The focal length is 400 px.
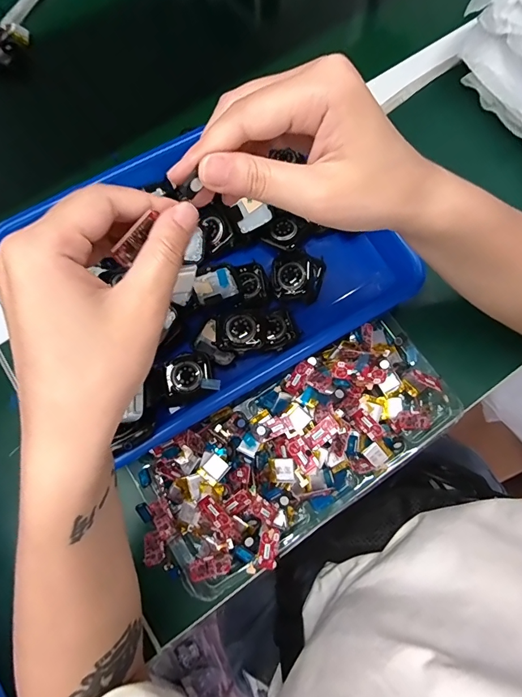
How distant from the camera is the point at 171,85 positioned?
0.76 metres

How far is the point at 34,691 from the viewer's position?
218 millimetres

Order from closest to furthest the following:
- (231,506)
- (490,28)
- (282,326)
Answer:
(231,506) < (282,326) < (490,28)

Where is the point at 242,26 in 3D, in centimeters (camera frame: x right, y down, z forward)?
(-3.6, -61.5, 76.3)

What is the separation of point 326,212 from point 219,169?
0.05 metres

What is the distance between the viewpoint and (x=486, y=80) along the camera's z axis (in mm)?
393

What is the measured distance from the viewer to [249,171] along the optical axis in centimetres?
18.1

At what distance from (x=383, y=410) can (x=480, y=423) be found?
19.84 inches

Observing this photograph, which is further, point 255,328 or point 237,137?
point 255,328

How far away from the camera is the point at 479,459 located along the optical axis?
518 millimetres

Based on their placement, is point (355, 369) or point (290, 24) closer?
point (355, 369)

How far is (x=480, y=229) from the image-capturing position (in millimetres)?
220

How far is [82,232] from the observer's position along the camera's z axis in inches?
6.21

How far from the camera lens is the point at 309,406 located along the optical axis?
324 millimetres

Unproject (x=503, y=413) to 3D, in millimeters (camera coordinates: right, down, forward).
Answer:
(435, 118, 716)

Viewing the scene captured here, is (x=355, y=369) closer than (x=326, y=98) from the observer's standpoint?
No

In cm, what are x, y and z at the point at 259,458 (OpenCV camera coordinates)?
(-0.2, 8.6, 31.0)

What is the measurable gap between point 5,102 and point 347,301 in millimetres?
570

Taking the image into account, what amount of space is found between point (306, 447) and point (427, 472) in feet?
0.64

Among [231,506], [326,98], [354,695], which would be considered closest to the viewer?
[326,98]

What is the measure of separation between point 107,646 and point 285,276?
284mm

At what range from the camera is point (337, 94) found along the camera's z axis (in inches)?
6.56

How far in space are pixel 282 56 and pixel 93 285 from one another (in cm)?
90.0
